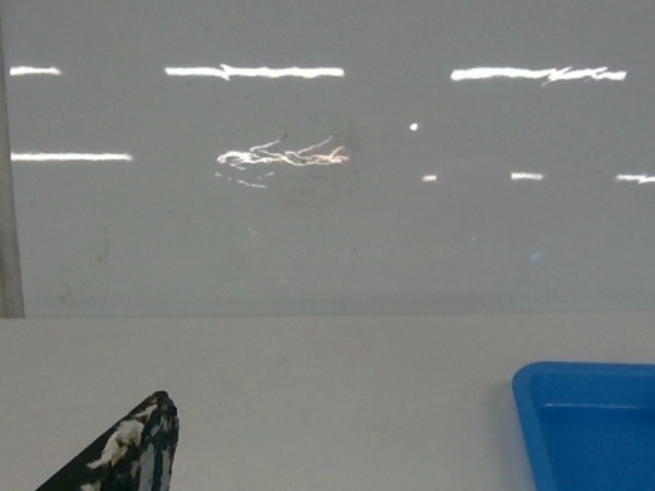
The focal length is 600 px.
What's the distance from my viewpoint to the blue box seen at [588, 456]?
425 mm
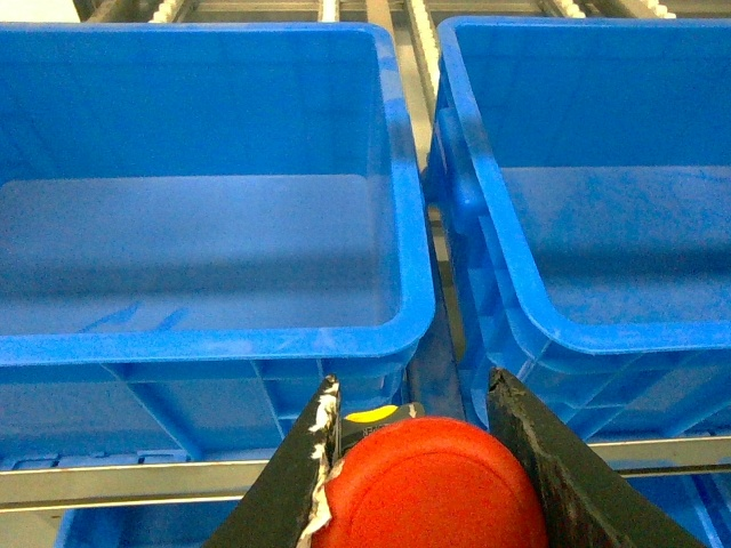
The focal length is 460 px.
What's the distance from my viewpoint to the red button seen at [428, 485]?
67 mm
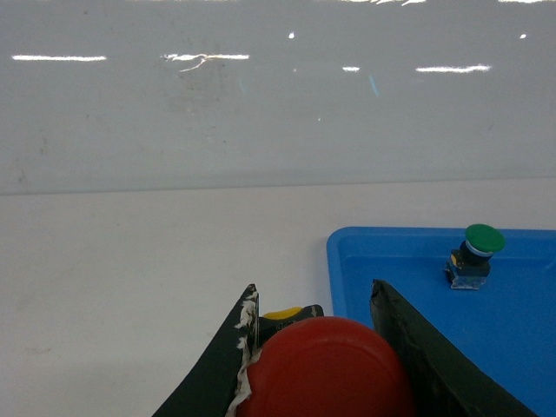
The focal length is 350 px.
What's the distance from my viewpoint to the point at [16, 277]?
400 mm
